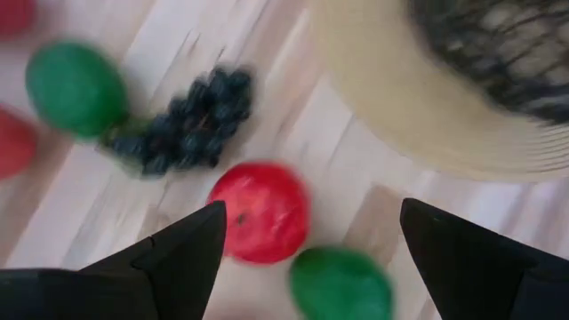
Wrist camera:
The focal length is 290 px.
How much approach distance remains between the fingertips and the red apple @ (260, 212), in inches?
3.0in
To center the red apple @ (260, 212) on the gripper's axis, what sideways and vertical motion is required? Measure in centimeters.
2.8cm to the left / 4.3cm down
